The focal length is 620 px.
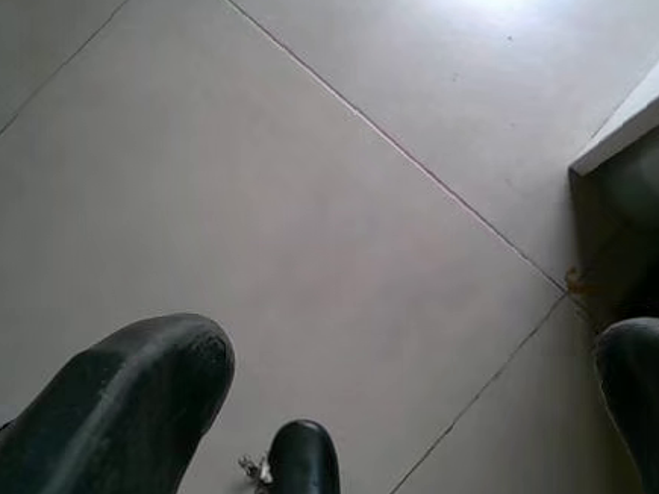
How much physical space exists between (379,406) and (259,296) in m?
0.18

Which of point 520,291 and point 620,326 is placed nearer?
point 620,326

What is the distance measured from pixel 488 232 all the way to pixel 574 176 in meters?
0.12

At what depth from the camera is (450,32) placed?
27.58 inches

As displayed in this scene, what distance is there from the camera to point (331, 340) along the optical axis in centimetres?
66.5

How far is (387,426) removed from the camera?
654mm

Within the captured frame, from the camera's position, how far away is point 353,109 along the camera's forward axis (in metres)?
0.69

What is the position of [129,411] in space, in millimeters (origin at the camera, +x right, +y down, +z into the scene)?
(-22, 18, 68)

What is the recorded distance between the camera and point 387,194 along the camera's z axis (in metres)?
0.69

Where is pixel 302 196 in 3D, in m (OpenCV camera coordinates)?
(-0.030, -0.056, 0.685)

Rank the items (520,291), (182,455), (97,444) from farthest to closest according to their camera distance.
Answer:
(520,291), (182,455), (97,444)

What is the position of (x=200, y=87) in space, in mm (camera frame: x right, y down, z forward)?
(-144, -179, 703)

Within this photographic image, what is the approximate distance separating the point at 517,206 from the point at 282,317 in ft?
0.94

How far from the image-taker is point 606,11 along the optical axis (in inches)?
27.36

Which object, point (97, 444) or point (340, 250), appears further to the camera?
point (340, 250)

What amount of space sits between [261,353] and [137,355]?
59.8 cm

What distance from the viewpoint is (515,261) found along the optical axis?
0.68m

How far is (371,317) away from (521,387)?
0.18 meters

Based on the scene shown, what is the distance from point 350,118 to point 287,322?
9.31 inches

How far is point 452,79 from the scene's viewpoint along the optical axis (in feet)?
2.28

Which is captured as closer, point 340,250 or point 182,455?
point 182,455

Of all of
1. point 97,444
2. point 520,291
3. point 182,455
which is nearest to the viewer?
point 97,444

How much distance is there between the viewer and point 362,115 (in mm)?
695
